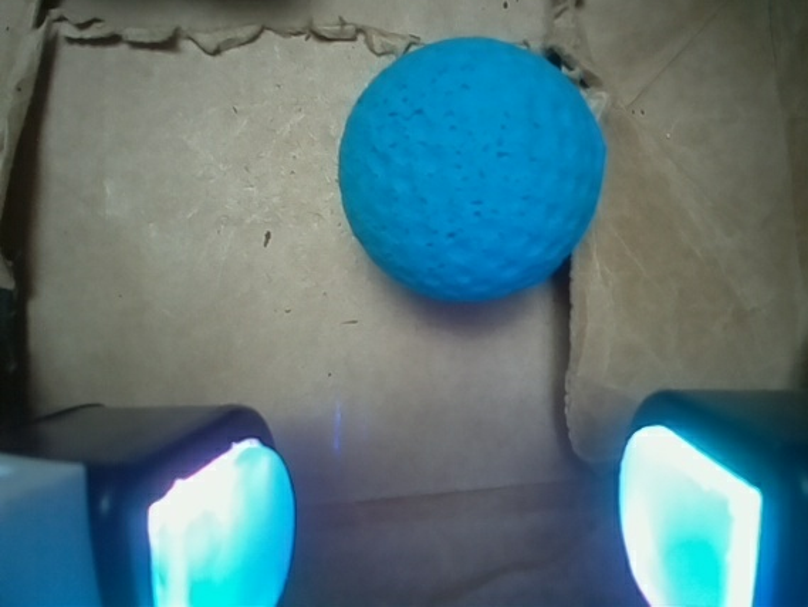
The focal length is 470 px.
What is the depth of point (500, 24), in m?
0.10
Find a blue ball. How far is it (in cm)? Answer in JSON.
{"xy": [475, 148], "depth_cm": 5.6}
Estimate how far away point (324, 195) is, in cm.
9.0
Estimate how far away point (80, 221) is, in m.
0.08
